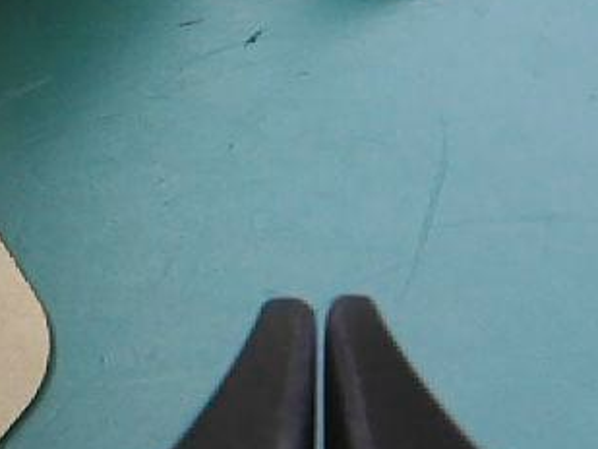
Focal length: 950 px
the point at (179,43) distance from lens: 0.252 m
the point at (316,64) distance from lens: 0.251 m
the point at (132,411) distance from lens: 0.224 m
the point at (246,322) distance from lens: 0.230 m
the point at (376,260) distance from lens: 0.236 m
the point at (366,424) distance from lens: 0.090 m
